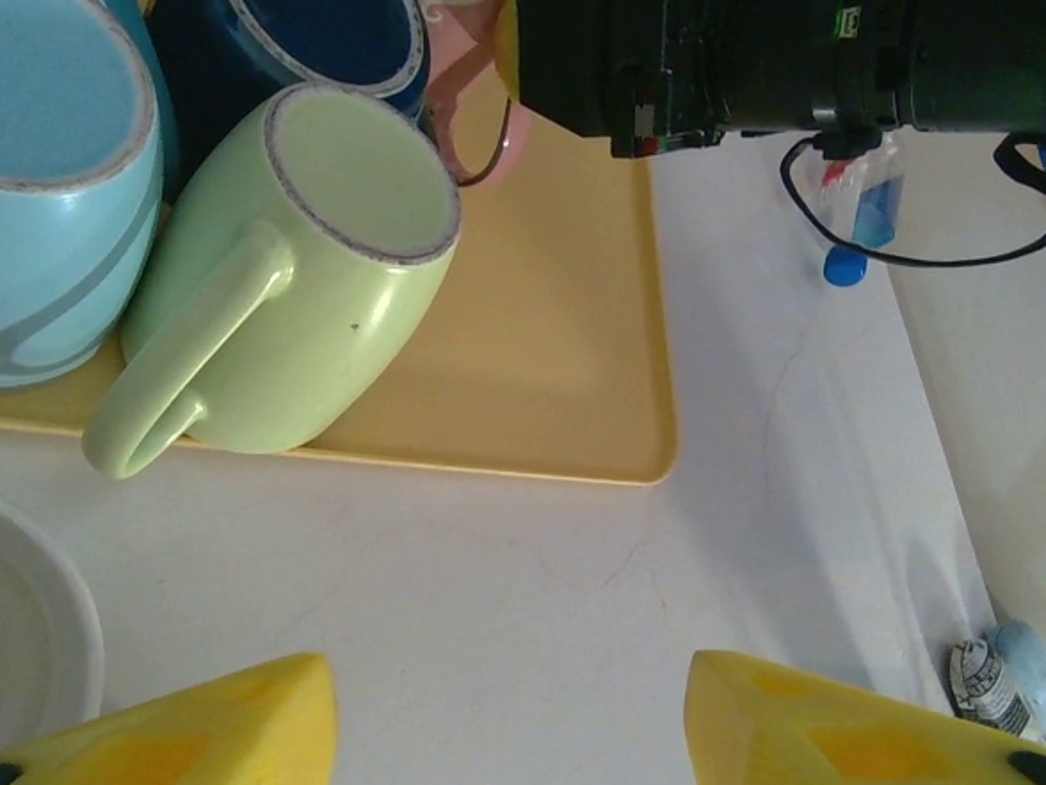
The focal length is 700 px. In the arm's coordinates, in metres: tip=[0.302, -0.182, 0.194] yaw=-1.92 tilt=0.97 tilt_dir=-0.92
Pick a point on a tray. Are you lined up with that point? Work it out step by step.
Tray: at (534, 372)
Where the gripper would land if it went straight down: (175, 671)
Offset right in the picture ≈ 0.151 m
Offset up in the picture ≈ 0.139 m
Picture right, in the arm's axes = (cos(yaw), sin(yaw)) = (cos(-1.92), sin(-1.92)) = (-0.342, -0.940)
Picture up, in the arm's axes = (-sin(yaw), cos(yaw)) = (0.940, -0.342)
Move = offset right · picture right + offset up · picture up = 0.151 · (-0.342, -0.940) + 0.139 · (0.940, -0.342) = (0.079, -0.189) m
New position = tip + move = (0.302, -0.182) + (0.079, -0.189) = (0.381, -0.371) m
Length of the move = √(0.079² + (-0.189)²) = 0.205 m
Lined up (within 0.02 m)? 0.205 ≥ 0.02, so no
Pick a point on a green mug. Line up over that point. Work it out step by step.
Green mug: at (312, 269)
Where the gripper would land if it went straight down: (175, 671)
Offset right in the picture ≈ -0.007 m (as if seen from straight overhead; perspective puts the point's pixel right of the landing spot)
Offset up in the picture ≈ 0.093 m
Picture right, in the arm's axes = (cos(yaw), sin(yaw)) = (cos(-1.92), sin(-1.92)) = (-0.342, -0.940)
Picture up, in the arm's axes = (-sin(yaw), cos(yaw)) = (0.940, -0.342)
Move = offset right · picture right + offset up · picture up = -0.007 · (-0.342, -0.940) + 0.093 · (0.940, -0.342) = (0.090, -0.025) m
New position = tip + move = (0.302, -0.182) + (0.090, -0.025) = (0.392, -0.207) m
Length of the move = √(0.090² + (-0.025)²) = 0.093 m
Lined up to begin with (within 0.02 m)? 0.093 ≥ 0.02, so no
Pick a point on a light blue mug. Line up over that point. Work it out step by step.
Light blue mug: at (27, 196)
Where the gripper would land if it went straight down: (175, 671)
Offset right in the picture ≈ -0.065 m
Offset up in the picture ≈ 0.090 m
Picture right, in the arm's axes = (cos(yaw), sin(yaw)) = (cos(-1.92), sin(-1.92)) = (-0.342, -0.940)
Picture up, in the arm's axes = (-sin(yaw), cos(yaw)) = (0.940, -0.342)
Move = offset right · picture right + offset up · picture up = -0.065 · (-0.342, -0.940) + 0.090 · (0.940, -0.342) = (0.107, 0.030) m
New position = tip + move = (0.302, -0.182) + (0.107, 0.030) = (0.409, -0.152) m
Length of the move = √(0.107² + 0.030²) = 0.111 m
Lined up to begin with (within 0.02 m)? 0.111 ≥ 0.02, so no
